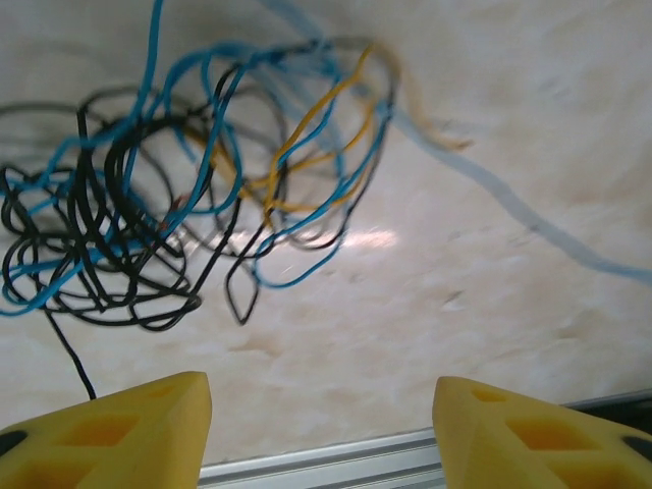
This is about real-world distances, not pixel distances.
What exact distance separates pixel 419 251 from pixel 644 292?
180mm

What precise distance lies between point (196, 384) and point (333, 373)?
148mm

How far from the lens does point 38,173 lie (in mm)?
142

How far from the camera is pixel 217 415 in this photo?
0.216 m

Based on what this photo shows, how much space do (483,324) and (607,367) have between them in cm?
13.5

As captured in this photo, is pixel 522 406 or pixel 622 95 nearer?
pixel 522 406

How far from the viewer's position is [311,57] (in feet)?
0.486

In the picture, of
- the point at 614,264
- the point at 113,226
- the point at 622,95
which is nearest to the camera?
the point at 113,226

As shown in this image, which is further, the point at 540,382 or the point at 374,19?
the point at 540,382

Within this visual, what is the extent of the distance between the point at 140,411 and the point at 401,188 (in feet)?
0.467

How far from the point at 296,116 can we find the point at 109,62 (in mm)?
67

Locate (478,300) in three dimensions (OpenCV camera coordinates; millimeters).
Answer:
(90, 30, 227)

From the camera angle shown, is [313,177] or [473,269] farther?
[473,269]

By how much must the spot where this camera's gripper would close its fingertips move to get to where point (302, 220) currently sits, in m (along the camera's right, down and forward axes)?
(-0.008, -0.046, 0.083)

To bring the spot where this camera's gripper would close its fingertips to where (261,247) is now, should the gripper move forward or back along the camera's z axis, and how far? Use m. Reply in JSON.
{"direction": "forward", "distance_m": 0.084}

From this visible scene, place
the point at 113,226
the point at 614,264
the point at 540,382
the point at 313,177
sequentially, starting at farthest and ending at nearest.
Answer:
the point at 540,382
the point at 614,264
the point at 313,177
the point at 113,226

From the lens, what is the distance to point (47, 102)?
0.134 meters

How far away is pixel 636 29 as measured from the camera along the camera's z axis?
176 millimetres

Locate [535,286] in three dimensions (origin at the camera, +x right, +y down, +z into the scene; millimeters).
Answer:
(127, 23, 234)

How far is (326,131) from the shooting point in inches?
6.39

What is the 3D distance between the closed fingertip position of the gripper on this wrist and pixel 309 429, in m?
0.164

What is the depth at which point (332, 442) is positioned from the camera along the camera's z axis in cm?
25.2

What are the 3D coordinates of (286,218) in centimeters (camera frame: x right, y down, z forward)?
(-1.4, -1.3, 17.5)

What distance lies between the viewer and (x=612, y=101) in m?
0.190

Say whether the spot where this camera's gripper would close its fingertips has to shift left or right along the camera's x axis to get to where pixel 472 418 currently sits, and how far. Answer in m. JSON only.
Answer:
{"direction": "right", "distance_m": 0.027}

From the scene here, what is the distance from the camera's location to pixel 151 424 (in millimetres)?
68

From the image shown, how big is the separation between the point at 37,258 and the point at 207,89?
93mm
